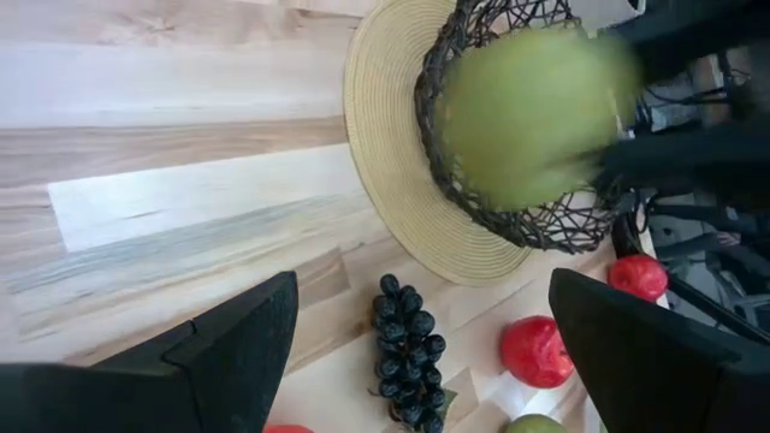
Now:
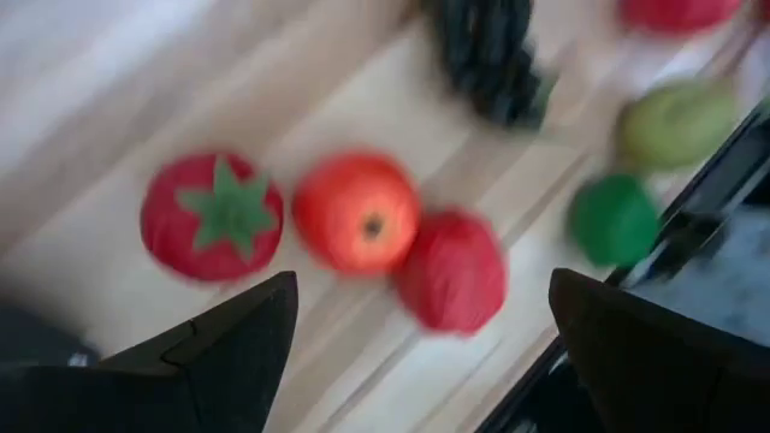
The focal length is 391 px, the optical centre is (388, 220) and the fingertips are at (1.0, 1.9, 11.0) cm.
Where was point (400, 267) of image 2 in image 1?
out of view
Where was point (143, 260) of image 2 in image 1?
out of view
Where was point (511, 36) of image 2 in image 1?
[427, 365]
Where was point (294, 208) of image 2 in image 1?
out of view
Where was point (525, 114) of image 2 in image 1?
[428, 424]
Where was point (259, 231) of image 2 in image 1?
out of view
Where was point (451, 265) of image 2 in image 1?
out of view
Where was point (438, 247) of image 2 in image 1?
out of view
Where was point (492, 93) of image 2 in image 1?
[406, 404]
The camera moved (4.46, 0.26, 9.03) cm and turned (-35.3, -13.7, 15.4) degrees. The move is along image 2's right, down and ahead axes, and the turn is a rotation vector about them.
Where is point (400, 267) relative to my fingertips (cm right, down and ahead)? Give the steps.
In image 1: out of view, so can't triangulate
Depth by eye ≈ 27.3 cm
Right of the camera = (x - centre x) · depth / focal length = (400 - 388) · 27.3 / 391 = 0.8 cm
Down from the camera = (y - centre y) · depth / focal length = (267 - 220) · 27.3 / 391 = 3.3 cm
Offset = (right, down, depth) - fingertips = (0.8, 3.3, 27.3) - (1.0, 1.9, 11.0) = (-0.2, 1.4, 16.3) cm
Between the fingers? no
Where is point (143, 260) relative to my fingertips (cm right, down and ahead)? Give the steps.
In image 1: out of view, so can't triangulate
Depth by eye ≈ 21.8 cm
Right of the camera = (x - centre x) · depth / focal length = (143 - 388) · 21.8 / 391 = -13.7 cm
Down from the camera = (y - centre y) · depth / focal length = (260 - 220) · 21.8 / 391 = 2.2 cm
Offset = (right, down, depth) - fingertips = (-13.7, 2.2, 21.8) - (1.0, 1.9, 11.0) = (-14.7, 0.3, 10.8) cm
Between the fingers? no
